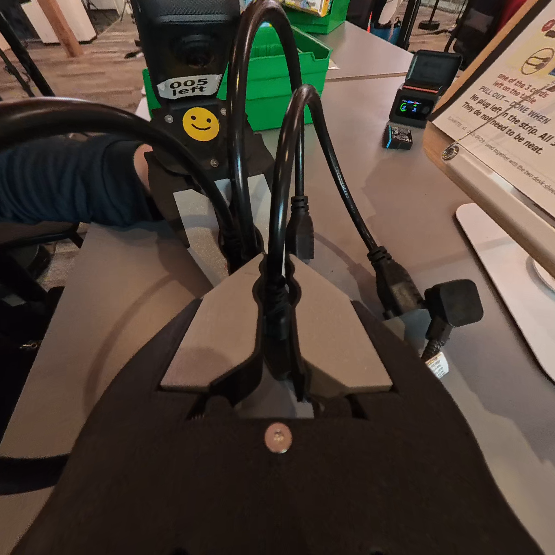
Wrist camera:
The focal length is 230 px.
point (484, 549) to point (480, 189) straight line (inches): 8.2
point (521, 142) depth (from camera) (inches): 6.6
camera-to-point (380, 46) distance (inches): 29.7
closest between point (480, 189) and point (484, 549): point (484, 549)
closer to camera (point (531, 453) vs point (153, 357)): point (153, 357)
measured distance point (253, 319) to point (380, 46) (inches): 42.2
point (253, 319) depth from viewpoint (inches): 3.4
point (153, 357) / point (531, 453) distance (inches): 9.4
